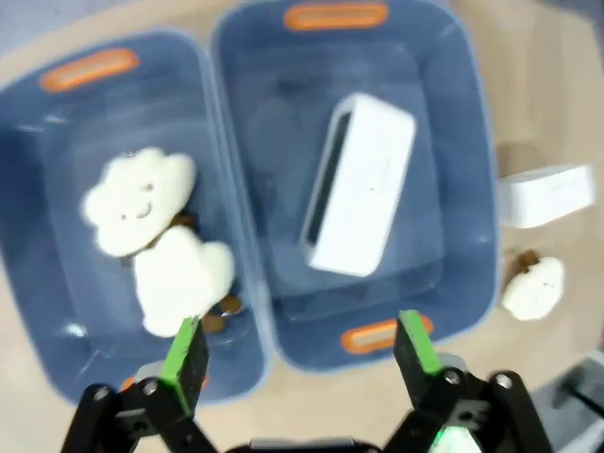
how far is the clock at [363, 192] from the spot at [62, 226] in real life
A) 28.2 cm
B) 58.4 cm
A)
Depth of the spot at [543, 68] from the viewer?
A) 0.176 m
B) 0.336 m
B)
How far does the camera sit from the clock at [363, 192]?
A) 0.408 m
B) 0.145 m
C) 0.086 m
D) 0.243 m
D)
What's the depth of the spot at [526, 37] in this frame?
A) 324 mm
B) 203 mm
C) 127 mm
A)
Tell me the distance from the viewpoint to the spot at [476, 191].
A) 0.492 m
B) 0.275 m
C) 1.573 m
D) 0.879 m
B)
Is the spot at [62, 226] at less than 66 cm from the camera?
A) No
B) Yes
B)
